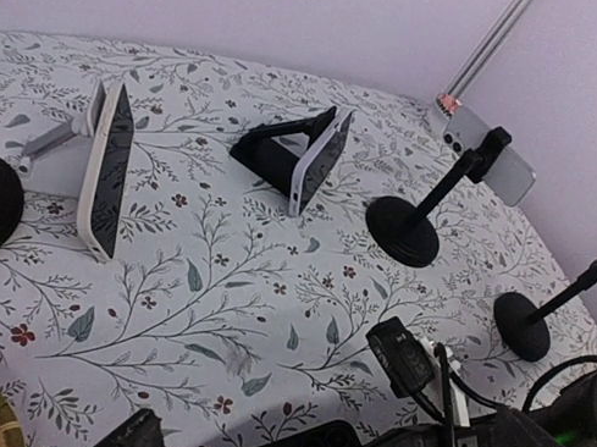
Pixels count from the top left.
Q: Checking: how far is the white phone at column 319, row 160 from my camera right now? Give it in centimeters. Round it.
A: 45 centimetres
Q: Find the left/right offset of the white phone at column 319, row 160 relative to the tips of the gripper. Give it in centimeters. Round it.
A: 1 centimetre left
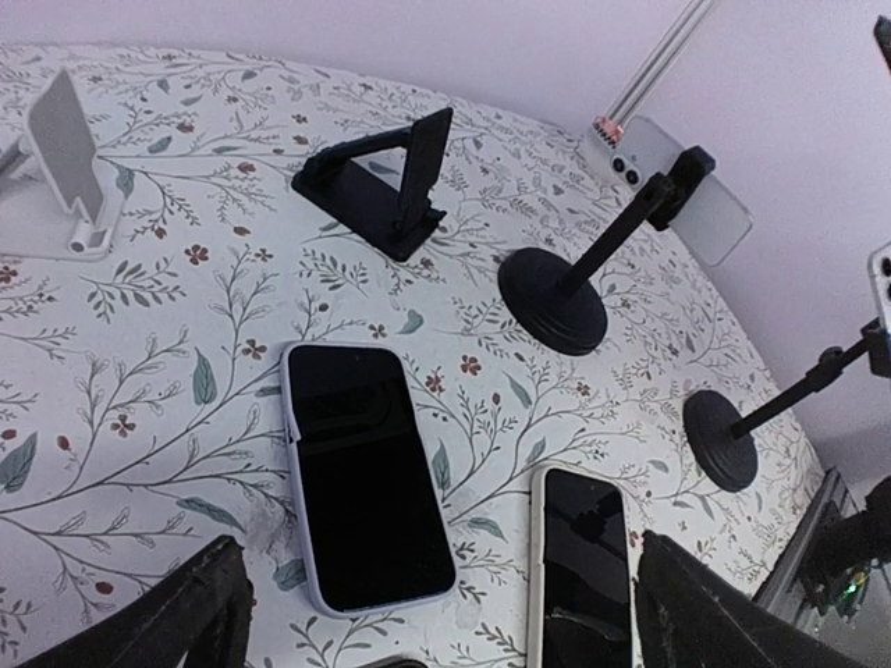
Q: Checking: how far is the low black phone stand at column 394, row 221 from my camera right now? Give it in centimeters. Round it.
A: 36 centimetres
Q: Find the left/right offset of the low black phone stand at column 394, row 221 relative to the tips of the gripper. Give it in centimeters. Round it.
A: 4 centimetres left
